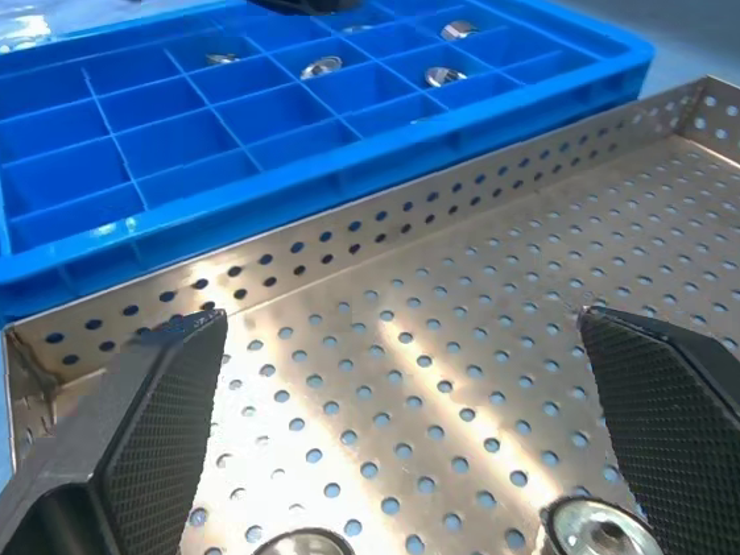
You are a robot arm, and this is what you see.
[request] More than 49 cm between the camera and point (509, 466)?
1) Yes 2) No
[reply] 2) No
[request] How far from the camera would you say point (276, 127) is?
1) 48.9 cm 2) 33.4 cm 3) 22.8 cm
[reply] 2) 33.4 cm
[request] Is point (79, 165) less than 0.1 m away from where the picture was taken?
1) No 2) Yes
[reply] 1) No
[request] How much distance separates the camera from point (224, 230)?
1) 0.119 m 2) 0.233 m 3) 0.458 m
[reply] 2) 0.233 m
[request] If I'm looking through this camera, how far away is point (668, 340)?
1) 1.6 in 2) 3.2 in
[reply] 2) 3.2 in
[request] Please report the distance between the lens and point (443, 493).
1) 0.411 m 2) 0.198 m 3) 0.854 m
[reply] 2) 0.198 m
